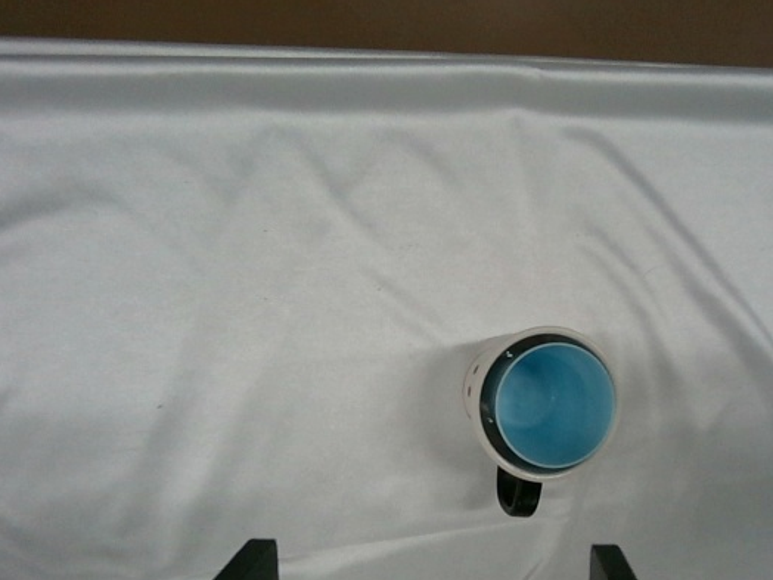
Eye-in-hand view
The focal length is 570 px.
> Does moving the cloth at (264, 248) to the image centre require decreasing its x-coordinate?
No
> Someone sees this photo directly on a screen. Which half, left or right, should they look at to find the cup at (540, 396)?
Right
